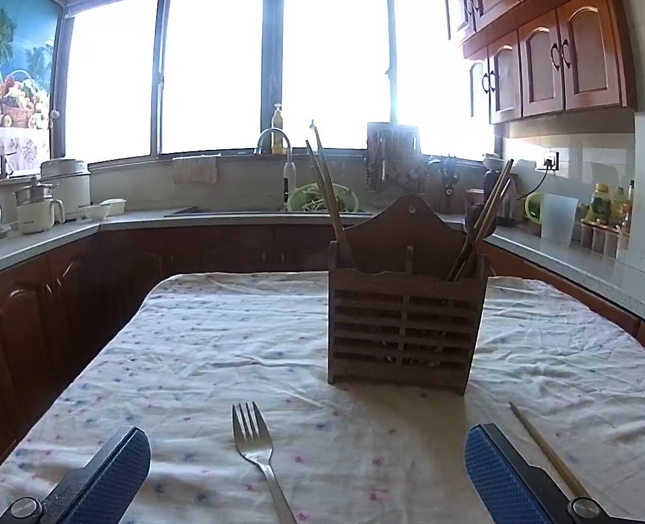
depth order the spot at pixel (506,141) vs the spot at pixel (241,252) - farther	the spot at pixel (506,141)
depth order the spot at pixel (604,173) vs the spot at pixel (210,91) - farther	the spot at pixel (210,91)
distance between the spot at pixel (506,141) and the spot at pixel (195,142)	5.9 ft
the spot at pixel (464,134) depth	6.8 ft
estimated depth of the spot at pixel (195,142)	6.7 ft
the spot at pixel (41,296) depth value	3.2 ft
